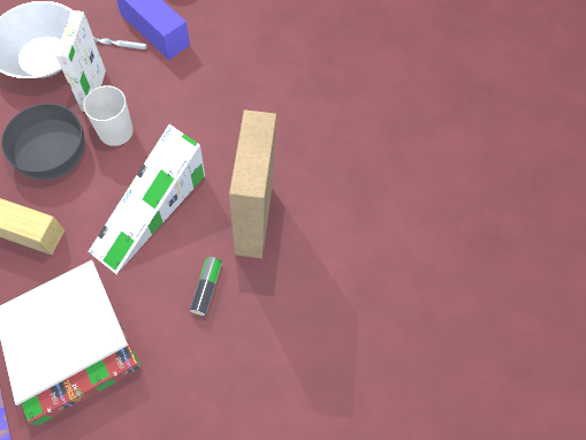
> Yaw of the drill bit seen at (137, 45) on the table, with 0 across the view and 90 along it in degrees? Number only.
9
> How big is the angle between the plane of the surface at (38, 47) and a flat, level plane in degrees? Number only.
0
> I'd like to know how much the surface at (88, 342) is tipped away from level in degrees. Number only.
19
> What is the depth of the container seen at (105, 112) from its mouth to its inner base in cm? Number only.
6.6
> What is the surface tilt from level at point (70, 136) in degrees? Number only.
0
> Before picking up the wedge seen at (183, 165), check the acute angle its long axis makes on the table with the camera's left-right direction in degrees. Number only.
54
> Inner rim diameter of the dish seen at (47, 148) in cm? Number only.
10.5
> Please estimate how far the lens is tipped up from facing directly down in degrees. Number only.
24
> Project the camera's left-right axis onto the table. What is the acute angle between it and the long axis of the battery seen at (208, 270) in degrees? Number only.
76
